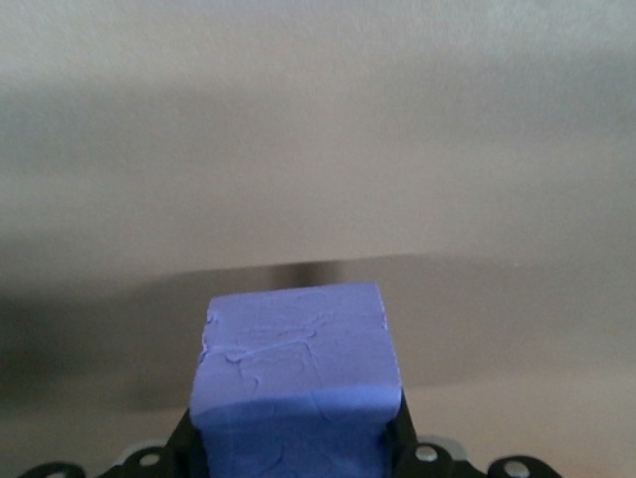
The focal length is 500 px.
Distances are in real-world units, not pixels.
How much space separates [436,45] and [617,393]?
0.645 ft

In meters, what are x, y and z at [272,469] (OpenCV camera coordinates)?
(-0.012, 0.061, 0.132)

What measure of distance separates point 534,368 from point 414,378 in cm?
5.9

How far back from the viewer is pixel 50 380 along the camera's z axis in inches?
9.07

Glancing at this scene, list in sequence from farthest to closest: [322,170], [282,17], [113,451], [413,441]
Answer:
[113,451] > [322,170] > [282,17] > [413,441]

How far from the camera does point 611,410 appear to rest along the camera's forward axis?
0.824 ft

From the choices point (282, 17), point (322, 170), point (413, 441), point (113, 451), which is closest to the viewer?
point (413, 441)

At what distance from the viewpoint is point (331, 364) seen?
135 millimetres

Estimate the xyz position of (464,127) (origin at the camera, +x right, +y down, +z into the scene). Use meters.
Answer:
(0.058, -0.045, 0.194)

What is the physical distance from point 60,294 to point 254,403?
0.429ft

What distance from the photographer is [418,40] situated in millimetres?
182

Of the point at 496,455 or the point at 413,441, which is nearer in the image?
the point at 413,441

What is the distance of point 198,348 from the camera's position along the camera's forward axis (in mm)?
227

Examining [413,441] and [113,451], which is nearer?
[413,441]

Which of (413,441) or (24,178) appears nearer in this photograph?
(413,441)

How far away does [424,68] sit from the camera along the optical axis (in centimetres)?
18.6

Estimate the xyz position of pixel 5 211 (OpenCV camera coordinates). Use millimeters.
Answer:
(-125, -11, 200)

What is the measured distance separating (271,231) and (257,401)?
9.3cm

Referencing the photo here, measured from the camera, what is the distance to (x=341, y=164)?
0.198 m

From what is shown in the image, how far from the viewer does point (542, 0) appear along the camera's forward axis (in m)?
0.178

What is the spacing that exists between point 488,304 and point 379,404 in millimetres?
117

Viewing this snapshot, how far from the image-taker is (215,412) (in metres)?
0.125

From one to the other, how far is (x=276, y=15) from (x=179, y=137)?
0.192ft
